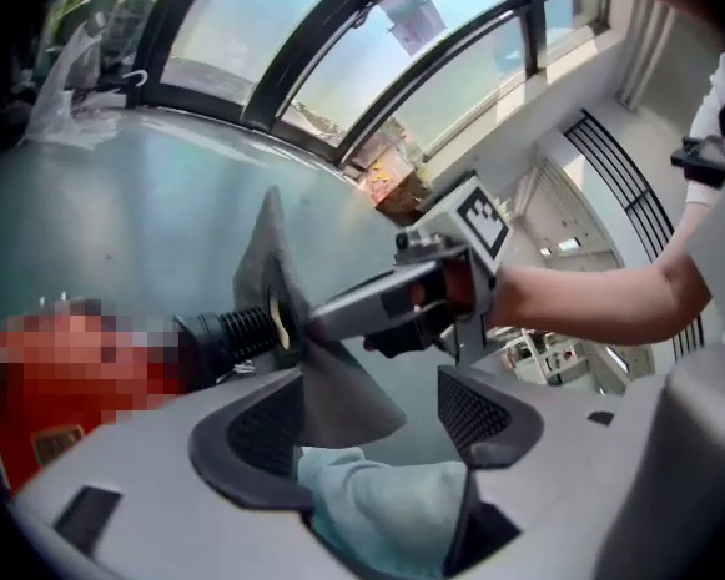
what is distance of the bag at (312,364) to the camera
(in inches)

The camera is 5.4 inches from the bag at (312,364).

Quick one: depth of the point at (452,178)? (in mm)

I'd estimate 2176 millimetres.

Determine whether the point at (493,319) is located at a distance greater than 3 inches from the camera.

Yes

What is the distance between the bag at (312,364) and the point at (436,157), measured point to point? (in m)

Estimated: 2.708 metres.

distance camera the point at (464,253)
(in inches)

Somewhere near 4.8 inches.

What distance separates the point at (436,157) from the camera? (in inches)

The point at (436,157) sits about 78.2 inches away.

